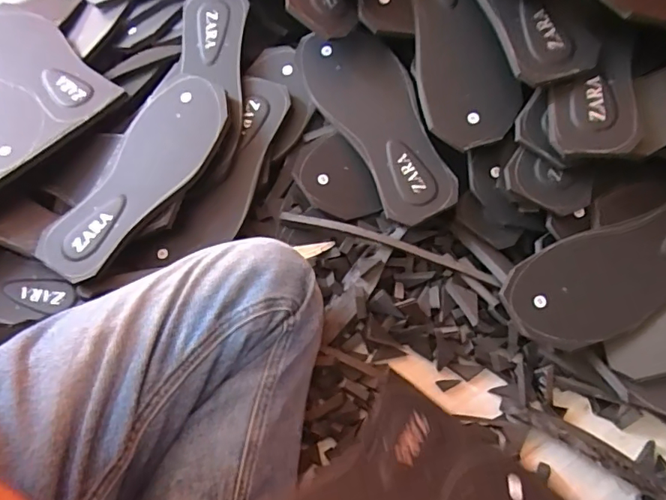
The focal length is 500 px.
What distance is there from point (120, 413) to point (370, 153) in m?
0.35

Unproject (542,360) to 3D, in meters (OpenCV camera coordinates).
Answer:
(0.212, 0.112, 0.506)

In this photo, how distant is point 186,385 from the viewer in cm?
37.1

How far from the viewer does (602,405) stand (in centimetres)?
49.3

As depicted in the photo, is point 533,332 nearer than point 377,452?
No

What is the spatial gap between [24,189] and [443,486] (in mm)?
522

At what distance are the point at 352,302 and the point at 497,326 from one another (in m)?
0.15

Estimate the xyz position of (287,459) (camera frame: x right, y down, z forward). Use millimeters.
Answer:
(-37, 172, 411)

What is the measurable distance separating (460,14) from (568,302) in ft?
1.03

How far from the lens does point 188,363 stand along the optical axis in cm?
37.1

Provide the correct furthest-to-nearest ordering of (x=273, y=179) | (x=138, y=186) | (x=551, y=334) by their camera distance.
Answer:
(x=273, y=179) → (x=138, y=186) → (x=551, y=334)

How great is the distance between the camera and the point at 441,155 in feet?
1.75

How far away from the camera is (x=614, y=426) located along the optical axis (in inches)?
19.59

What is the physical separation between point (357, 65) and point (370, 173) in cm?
12.5

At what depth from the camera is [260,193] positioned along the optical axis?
1.867ft

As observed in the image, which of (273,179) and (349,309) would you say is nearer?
(349,309)

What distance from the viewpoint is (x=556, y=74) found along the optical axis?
0.46m

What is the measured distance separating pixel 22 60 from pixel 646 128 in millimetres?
680

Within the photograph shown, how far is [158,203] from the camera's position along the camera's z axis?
19.74 inches

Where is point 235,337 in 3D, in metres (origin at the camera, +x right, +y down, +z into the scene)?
(-0.074, 0.067, 0.381)

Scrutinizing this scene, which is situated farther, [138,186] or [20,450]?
[138,186]

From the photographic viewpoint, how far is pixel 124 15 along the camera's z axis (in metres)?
0.62

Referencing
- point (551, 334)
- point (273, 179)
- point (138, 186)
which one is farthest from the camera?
point (273, 179)
